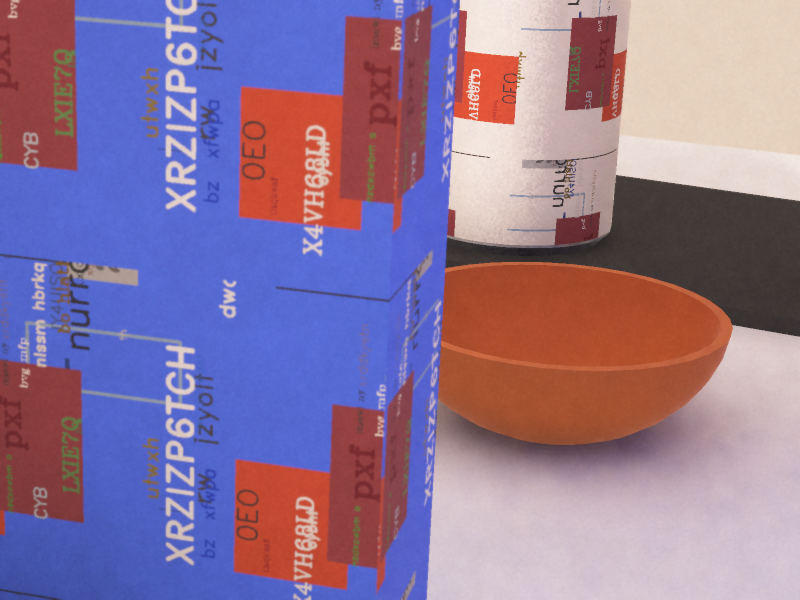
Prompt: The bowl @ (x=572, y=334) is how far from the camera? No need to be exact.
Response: 46 cm

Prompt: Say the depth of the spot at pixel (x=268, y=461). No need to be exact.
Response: 23 cm

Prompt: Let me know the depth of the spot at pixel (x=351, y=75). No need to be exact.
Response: 21 cm

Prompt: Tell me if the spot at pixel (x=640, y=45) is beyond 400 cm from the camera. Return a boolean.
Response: False

